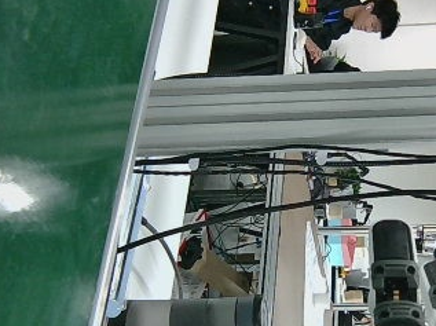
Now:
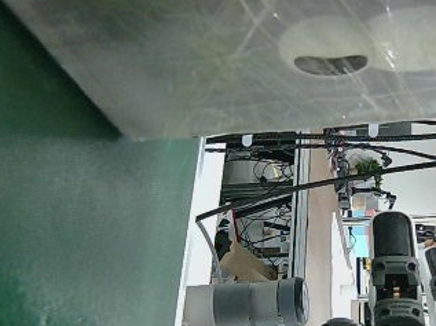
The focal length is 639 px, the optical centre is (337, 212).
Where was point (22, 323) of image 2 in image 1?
out of view
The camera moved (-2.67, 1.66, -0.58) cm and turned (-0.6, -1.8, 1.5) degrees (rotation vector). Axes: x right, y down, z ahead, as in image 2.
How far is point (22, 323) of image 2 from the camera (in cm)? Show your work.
Match in image 1: out of view, so can't triangulate
Depth by eye ~ 16.2 cm
